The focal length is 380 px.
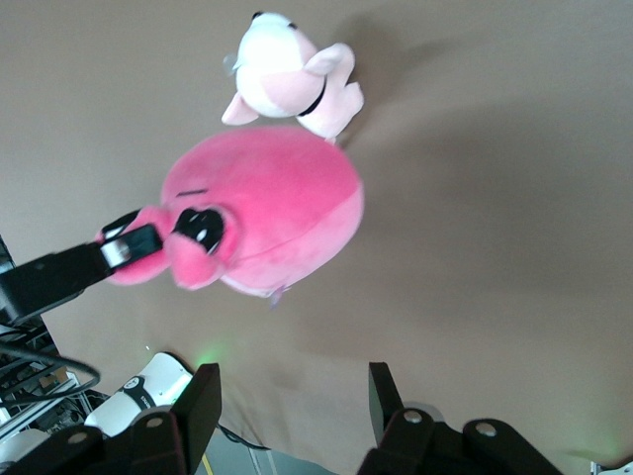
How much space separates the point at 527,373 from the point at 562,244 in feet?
0.727

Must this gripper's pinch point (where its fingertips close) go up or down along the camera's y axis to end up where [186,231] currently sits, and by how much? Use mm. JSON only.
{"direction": "up", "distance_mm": 65}

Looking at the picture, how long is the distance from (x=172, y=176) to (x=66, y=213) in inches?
35.74

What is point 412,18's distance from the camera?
1.578ft

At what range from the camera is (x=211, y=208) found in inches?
10.72

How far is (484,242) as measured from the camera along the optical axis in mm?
548

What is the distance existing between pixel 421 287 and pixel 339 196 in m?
0.349

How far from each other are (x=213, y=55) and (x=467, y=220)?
0.488 meters

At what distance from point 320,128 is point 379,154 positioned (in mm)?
100

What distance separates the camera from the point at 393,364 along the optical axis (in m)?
0.710

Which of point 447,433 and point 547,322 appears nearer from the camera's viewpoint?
point 447,433

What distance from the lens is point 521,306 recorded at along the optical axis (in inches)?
21.93

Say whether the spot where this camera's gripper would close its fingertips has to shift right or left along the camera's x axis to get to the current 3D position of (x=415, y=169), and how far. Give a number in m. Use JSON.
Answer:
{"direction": "right", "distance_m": 0.151}

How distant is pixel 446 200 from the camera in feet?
1.804

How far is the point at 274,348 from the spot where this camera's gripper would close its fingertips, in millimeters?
715

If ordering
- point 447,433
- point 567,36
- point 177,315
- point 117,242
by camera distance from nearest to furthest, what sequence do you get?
point 447,433 → point 117,242 → point 567,36 → point 177,315

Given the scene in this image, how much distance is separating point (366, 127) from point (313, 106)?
4.10 inches

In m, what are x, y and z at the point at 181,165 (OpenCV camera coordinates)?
(-0.119, -0.063, 0.330)

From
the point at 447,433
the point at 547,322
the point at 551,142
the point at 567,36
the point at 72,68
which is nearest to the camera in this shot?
the point at 447,433

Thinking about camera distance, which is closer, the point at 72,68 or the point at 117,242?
the point at 117,242

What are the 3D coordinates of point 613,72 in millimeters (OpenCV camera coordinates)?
(321, -181, 413)

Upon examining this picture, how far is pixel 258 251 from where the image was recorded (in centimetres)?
29.2

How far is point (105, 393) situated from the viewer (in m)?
1.389

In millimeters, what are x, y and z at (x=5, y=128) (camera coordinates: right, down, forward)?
(-844, -298, 1021)

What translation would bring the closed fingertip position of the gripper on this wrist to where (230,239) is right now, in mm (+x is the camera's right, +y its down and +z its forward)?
(-52, -59, 108)

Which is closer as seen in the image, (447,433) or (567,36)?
(447,433)

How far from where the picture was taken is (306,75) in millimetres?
429
